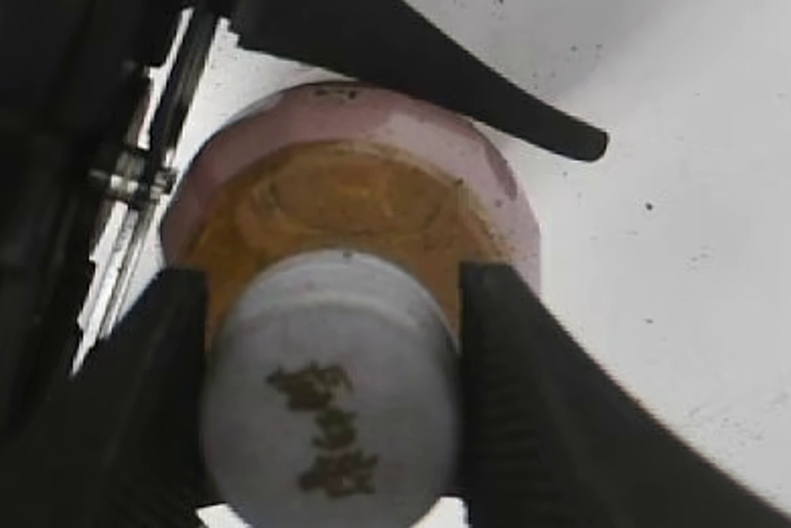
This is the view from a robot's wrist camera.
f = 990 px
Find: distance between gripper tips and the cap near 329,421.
About 0.6 inches.
